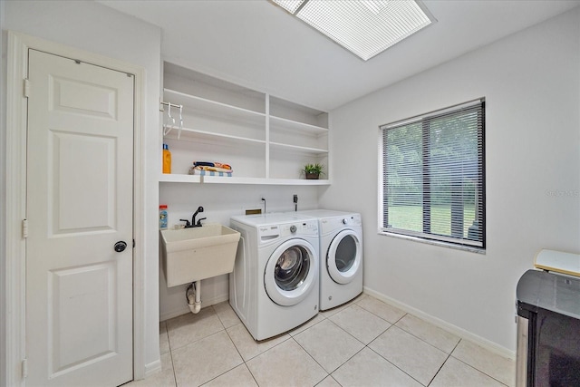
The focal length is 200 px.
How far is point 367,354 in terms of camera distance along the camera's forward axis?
158cm

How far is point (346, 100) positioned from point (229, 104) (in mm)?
1462

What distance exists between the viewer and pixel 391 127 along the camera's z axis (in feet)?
7.53

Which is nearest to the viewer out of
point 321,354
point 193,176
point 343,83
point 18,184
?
point 18,184

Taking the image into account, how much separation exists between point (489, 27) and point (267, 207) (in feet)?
8.17

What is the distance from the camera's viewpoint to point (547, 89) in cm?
137

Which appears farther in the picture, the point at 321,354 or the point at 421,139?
the point at 421,139

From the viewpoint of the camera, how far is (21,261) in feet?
3.51

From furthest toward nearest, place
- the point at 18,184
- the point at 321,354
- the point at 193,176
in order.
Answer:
1. the point at 193,176
2. the point at 321,354
3. the point at 18,184

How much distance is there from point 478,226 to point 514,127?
801 millimetres

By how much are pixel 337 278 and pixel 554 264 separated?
149 cm

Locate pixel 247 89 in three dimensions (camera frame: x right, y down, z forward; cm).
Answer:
(-48, -118, 230)

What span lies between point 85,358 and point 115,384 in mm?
270

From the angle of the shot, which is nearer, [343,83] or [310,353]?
[310,353]

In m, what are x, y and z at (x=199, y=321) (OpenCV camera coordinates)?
(-0.88, 1.25, 1.99)

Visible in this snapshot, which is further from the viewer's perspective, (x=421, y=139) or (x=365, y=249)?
(x=365, y=249)

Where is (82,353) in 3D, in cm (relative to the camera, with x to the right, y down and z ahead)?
(-125, 96, 122)

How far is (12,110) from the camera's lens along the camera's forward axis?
1.04m

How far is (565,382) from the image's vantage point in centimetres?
75

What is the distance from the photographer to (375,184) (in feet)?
7.79

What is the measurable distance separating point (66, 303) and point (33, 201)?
61 centimetres

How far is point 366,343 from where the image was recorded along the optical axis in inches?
66.7

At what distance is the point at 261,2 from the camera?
124cm
